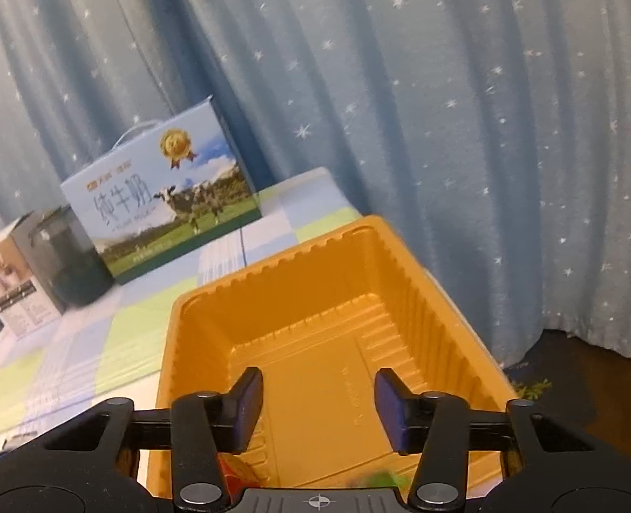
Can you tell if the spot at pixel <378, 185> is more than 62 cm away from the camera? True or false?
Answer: true
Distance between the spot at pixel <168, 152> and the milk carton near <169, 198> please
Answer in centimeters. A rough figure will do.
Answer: 7 cm
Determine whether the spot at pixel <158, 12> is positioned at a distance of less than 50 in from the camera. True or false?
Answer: true
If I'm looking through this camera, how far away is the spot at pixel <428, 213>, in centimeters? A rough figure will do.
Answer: 84 cm
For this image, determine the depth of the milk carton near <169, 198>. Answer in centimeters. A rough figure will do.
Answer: 59 cm
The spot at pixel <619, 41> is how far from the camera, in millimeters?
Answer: 540 mm
